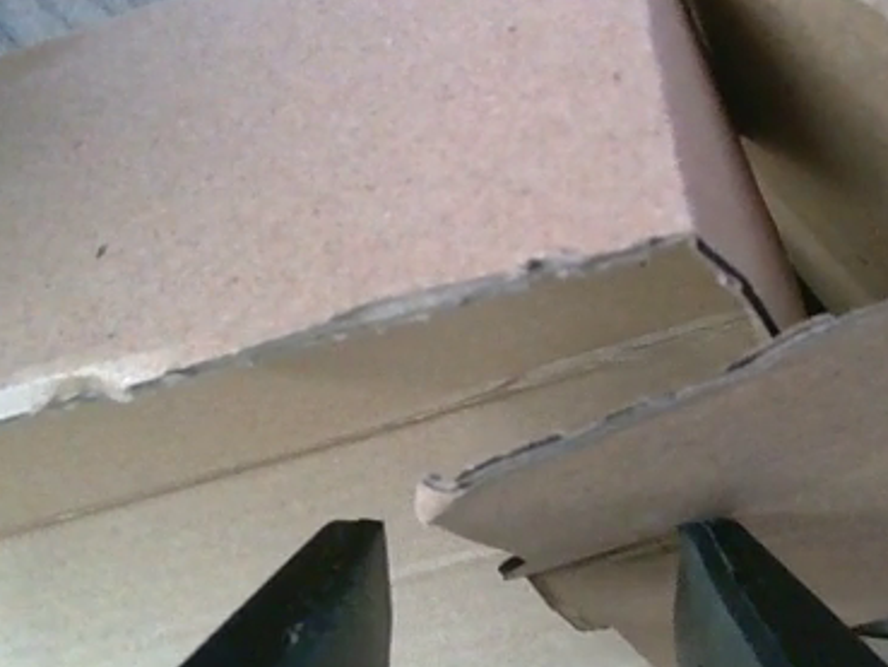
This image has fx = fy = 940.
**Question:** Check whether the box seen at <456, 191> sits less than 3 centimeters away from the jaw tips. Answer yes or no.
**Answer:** No.

